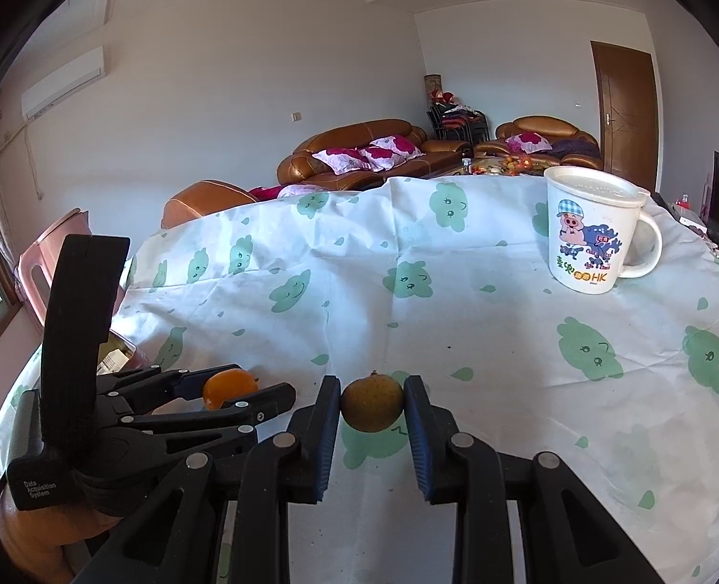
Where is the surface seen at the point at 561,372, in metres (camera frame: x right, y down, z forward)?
(0.132, 0.051, 0.151)

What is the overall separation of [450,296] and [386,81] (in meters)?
4.089

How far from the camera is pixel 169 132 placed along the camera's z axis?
69.79 inches

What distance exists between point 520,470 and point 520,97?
4.455 metres

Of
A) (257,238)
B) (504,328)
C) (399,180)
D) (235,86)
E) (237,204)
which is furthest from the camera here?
(235,86)

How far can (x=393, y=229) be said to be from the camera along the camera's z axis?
0.332 meters

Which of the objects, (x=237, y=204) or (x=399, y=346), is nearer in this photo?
(x=399, y=346)

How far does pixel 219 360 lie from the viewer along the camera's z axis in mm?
232

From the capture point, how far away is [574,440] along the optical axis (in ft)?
0.366

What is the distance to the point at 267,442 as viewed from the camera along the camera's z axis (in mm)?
71

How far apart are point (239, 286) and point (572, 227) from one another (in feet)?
1.178

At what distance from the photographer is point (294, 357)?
0.220 metres

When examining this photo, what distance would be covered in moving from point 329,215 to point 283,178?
2.487m

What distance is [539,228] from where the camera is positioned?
0.274 metres

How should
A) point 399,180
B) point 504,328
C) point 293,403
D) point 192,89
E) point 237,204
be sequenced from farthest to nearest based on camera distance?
point 192,89 → point 237,204 → point 399,180 → point 504,328 → point 293,403

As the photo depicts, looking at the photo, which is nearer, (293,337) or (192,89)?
(293,337)

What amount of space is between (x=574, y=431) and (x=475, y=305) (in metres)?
0.129

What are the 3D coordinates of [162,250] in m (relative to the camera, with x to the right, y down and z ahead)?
(-0.360, -0.080, 0.440)

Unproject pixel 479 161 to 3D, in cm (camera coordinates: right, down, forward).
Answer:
(97.0, -108.9, 207.9)

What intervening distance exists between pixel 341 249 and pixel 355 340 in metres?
0.160

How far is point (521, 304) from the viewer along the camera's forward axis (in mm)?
213

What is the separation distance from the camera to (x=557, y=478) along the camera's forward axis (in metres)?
0.049

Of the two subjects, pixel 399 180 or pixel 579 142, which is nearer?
pixel 399 180
